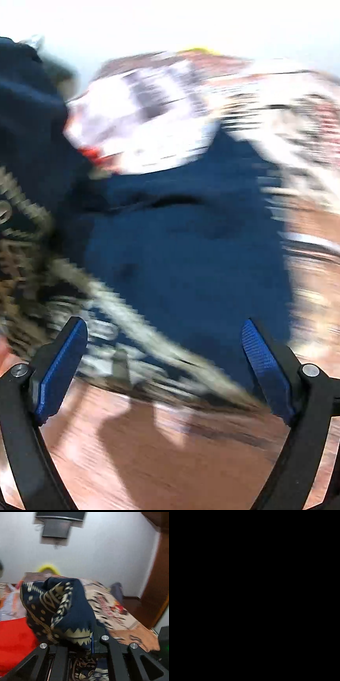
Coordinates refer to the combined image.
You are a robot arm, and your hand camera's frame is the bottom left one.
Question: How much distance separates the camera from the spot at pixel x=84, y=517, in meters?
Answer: Close to 0.960 m.

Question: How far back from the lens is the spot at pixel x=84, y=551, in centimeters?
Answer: Approximately 128.1 cm.

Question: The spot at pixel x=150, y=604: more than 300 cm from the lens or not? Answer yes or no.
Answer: no

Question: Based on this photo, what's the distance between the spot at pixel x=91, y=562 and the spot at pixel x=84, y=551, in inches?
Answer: Roughly 8.1 in.

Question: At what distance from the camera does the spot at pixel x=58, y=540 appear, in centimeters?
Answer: 110.5 cm.

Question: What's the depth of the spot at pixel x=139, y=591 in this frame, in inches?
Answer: 78.4 in, roughly.

